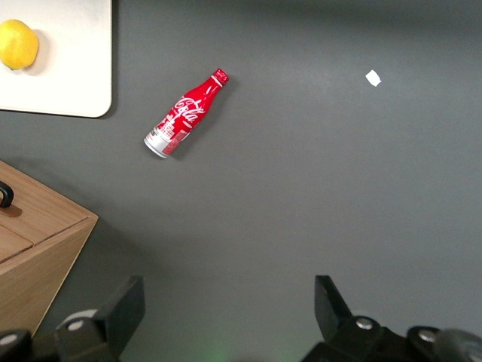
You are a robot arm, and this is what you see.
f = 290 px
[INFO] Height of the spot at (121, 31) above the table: 0.0 cm
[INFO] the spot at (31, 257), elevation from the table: 19.4 cm
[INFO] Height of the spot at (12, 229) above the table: 16.3 cm
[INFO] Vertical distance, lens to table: 56.3 cm
